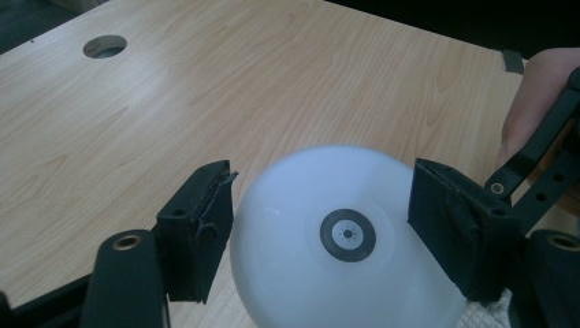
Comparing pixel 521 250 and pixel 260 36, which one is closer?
pixel 521 250

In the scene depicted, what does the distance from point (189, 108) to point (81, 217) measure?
0.447 feet

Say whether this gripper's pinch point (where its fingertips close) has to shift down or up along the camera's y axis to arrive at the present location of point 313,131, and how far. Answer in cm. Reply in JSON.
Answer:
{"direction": "up", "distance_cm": 3.9}

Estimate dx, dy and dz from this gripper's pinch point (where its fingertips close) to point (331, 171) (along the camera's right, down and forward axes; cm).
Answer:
(0.4, -0.5, -1.3)

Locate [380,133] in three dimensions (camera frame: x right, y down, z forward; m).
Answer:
(0.089, -0.031, 0.293)

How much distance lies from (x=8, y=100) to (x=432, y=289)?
15.91 inches

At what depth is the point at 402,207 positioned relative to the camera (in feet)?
0.306

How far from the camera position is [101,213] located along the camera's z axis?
232mm

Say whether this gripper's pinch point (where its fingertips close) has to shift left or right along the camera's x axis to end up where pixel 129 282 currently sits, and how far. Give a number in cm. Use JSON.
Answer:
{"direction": "left", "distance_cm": 3.9}

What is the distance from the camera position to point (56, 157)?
261 millimetres

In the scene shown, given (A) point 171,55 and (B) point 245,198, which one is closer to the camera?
(B) point 245,198

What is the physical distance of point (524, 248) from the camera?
0.064 meters

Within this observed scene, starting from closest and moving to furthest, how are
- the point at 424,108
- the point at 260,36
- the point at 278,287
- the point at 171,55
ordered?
1. the point at 278,287
2. the point at 424,108
3. the point at 171,55
4. the point at 260,36

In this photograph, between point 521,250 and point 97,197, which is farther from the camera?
point 97,197

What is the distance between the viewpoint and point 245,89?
321 mm

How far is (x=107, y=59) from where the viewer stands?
343mm

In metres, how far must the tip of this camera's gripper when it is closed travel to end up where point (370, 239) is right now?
0.033

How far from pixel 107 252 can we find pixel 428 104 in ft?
1.081

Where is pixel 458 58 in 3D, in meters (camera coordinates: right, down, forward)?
(0.213, -0.134, 0.372)

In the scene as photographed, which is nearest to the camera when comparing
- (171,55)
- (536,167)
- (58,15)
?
(536,167)

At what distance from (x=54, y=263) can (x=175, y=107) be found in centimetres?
16.7

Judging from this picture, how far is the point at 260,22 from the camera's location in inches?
15.77

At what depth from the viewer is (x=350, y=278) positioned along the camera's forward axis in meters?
0.080

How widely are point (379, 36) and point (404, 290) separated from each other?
386mm

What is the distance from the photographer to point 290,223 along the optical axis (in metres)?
0.090

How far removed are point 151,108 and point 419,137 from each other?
0.885 feet

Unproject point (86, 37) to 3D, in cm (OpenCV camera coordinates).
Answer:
(-25.5, -15.9, 36.9)
